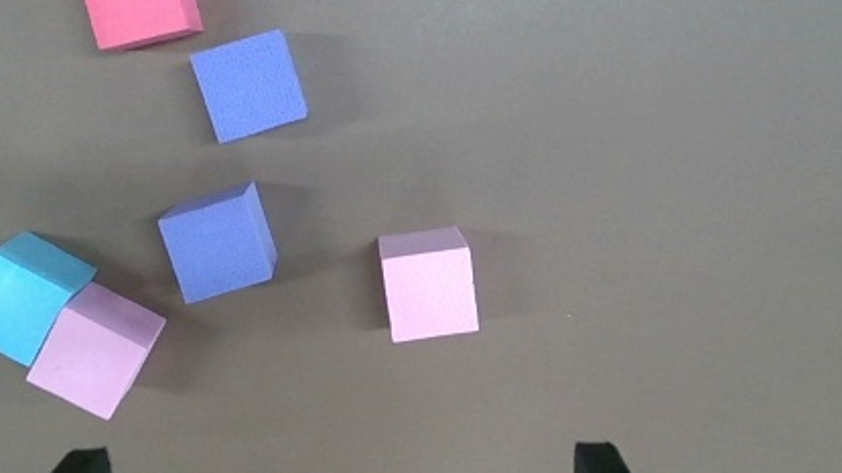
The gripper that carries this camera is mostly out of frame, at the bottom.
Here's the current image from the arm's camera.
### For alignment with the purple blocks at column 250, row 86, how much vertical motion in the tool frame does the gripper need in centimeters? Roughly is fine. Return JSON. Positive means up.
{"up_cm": 8}

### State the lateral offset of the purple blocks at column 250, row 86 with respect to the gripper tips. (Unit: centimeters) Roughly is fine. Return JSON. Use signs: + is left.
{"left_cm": 8}

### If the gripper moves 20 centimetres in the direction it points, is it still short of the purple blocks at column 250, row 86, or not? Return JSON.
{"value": true}

